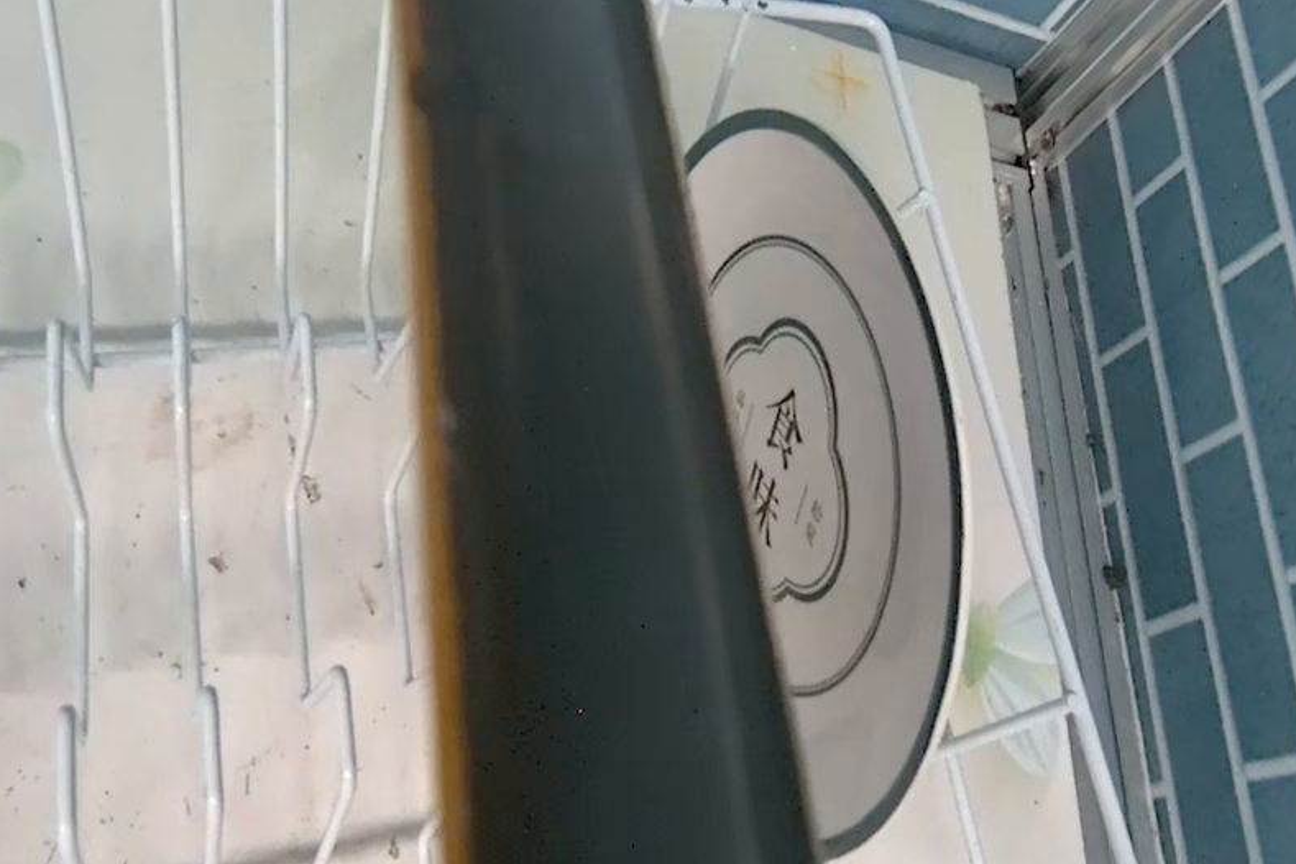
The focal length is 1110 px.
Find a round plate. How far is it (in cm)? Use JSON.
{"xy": [836, 385], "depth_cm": 28.1}
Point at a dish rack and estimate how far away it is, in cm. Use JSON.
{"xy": [201, 685], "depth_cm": 30.2}
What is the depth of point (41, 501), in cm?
30.8
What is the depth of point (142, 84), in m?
0.37
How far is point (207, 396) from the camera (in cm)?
33.7
